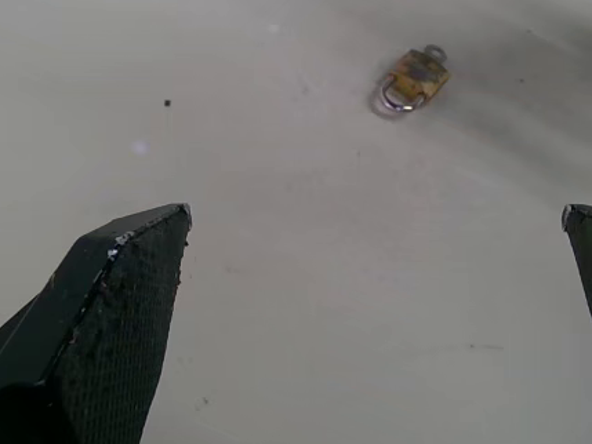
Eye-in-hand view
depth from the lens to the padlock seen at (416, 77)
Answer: Approximately 23.9 centimeters
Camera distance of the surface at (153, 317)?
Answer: Approximately 8.4 centimeters
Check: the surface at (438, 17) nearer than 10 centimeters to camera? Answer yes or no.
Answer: No
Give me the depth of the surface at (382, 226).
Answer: Approximately 19.3 centimeters
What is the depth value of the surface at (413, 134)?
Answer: Approximately 22.1 centimeters
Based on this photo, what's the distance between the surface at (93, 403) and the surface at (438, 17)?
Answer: Approximately 25.7 centimeters
